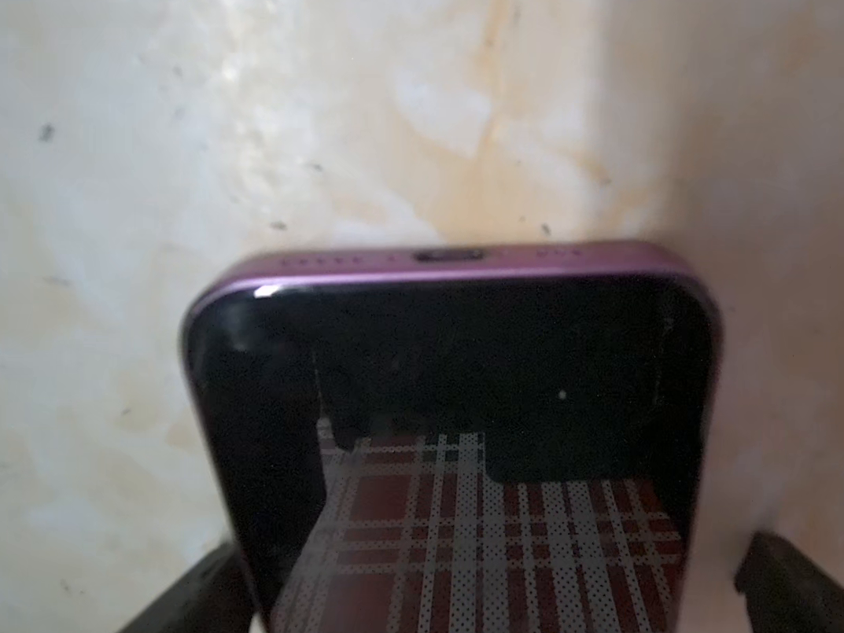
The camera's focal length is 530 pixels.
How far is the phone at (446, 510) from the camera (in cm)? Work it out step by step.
Real size ~ 7.1 cm
Endpoints: (231, 518), (694, 502)
Size in the image = sqrt((694 - 231)**2 + (518 - 502)**2) = 463 px
Distance = focal length * real size / size in the image = 530 * 7.1 / 463 = 8.1 cm
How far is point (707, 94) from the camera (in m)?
0.064
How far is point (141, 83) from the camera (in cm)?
6.3
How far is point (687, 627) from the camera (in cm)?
10.5
